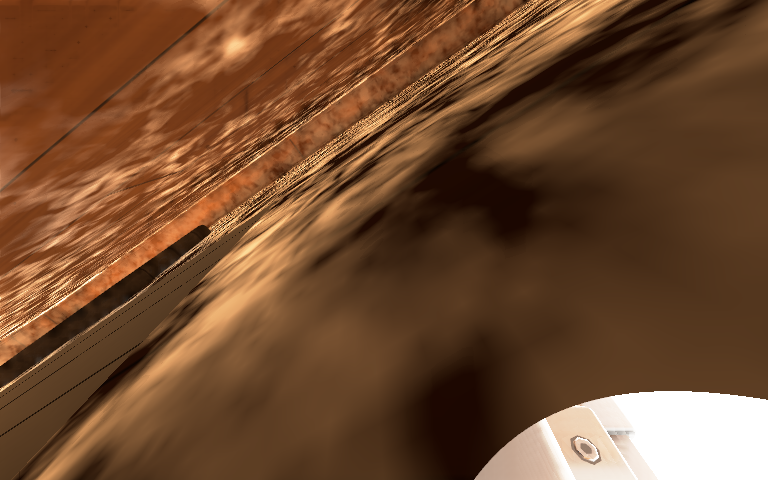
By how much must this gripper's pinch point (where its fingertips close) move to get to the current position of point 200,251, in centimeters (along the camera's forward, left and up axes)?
(11.3, 16.6, -1.2)

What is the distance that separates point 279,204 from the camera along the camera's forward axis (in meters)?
0.205

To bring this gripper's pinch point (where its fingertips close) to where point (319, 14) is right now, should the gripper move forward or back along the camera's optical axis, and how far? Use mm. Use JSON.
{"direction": "forward", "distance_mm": 32}

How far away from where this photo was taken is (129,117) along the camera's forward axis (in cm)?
16.1

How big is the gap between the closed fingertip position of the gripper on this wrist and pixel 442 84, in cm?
13.9

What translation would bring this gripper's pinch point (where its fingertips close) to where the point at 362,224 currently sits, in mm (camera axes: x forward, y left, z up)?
(-107, 4, 2)

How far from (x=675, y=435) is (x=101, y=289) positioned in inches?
107.45

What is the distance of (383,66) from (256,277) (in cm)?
90.9

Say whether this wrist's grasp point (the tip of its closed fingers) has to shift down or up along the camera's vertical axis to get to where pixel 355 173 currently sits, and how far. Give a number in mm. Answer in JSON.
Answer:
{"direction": "up", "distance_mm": 25}

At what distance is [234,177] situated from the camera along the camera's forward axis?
3.127 feet

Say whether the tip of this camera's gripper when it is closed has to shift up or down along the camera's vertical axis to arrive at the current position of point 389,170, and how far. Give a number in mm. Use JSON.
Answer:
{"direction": "up", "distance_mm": 18}

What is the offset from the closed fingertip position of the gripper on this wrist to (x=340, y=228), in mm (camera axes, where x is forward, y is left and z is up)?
(-100, 9, 1)

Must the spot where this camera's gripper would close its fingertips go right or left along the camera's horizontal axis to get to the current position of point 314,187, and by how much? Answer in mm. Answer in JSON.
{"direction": "left", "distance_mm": 37}

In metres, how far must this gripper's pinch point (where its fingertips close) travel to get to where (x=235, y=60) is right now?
0.135

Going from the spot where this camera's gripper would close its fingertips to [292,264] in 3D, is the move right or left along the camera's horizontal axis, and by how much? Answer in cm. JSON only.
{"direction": "left", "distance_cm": 1.9}

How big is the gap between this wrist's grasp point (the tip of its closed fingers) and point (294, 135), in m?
0.857

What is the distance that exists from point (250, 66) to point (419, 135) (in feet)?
0.529

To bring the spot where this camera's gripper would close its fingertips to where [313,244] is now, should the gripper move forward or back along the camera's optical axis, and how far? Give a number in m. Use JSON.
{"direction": "back", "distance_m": 0.098}

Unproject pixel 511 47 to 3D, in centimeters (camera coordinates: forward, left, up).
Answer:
(16.6, -6.8, 10.3)

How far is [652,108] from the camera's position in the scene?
3.4 cm
